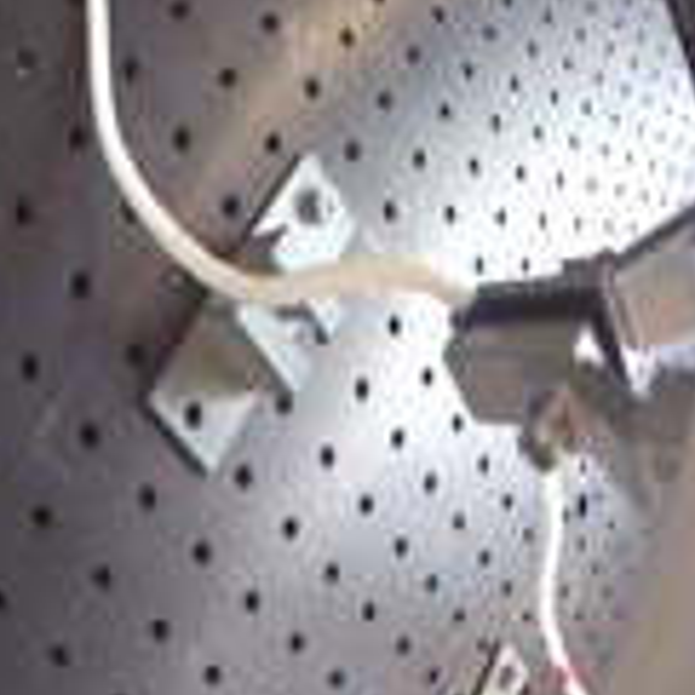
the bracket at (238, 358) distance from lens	7.5 inches
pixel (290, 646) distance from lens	8.8 inches
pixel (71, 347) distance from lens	6.7 inches
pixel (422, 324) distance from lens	9.9 inches
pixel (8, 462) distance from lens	6.3 inches
